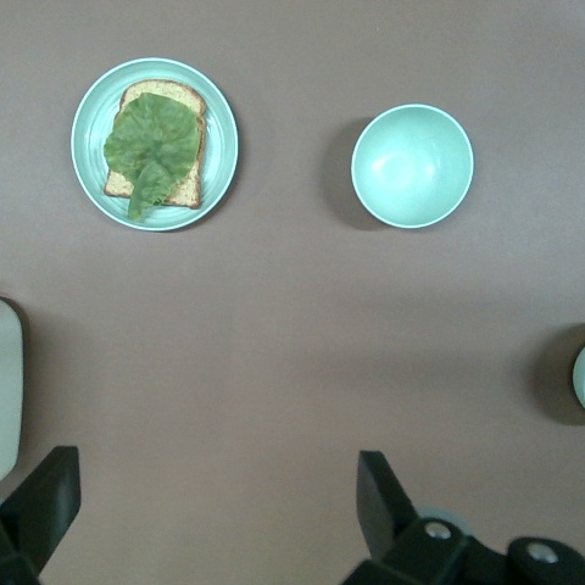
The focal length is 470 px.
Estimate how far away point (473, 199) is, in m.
0.578
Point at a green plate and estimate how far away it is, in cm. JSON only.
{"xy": [100, 104], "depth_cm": 56.1}
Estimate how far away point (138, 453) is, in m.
0.634
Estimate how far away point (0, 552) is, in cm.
9.2
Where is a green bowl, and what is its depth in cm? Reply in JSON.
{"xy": [411, 167], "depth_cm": 56.1}
